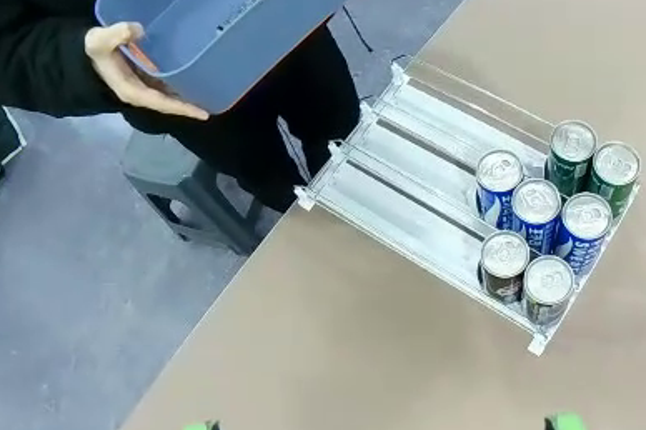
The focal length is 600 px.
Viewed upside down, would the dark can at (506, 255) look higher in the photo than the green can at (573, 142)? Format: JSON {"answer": "yes"}
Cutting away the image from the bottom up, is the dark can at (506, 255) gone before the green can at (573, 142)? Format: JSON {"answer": "yes"}
